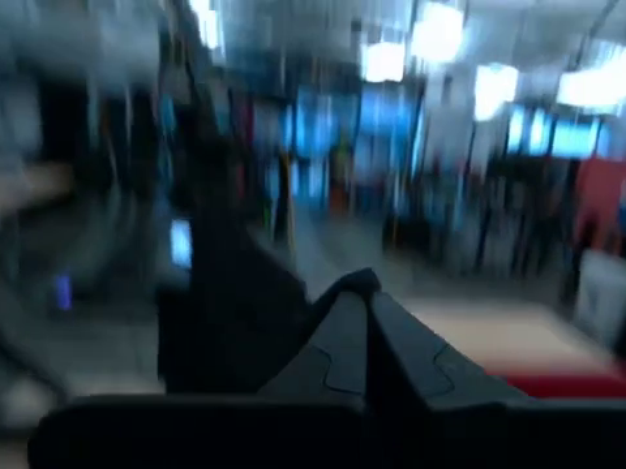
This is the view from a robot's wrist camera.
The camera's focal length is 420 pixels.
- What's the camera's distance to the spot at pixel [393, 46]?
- 154.6 in
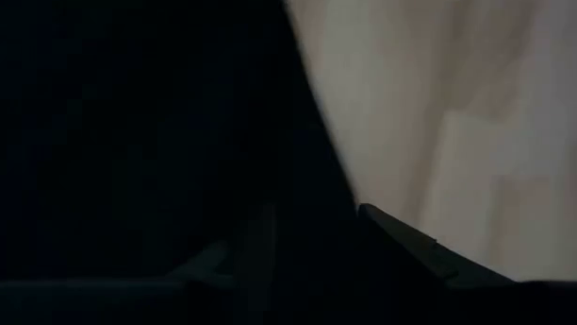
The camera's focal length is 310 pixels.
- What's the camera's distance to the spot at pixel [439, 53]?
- 8.1 in
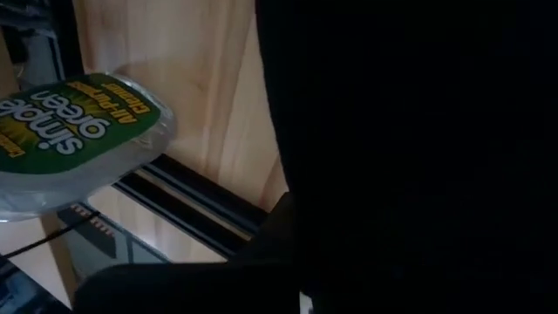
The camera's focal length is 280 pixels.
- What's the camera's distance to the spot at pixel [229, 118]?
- 9.4 in
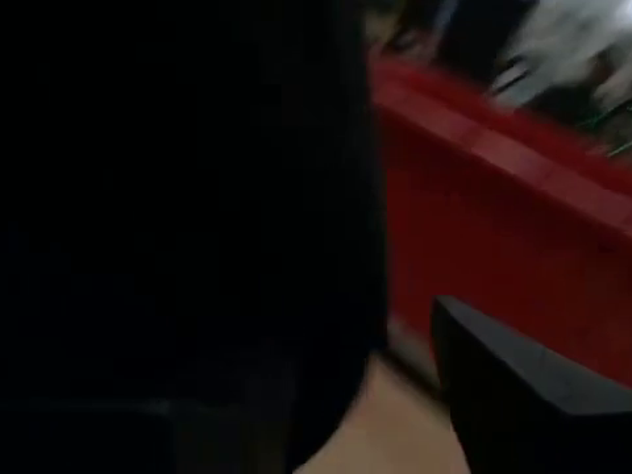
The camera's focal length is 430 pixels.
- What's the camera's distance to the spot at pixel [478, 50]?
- 115.5 in
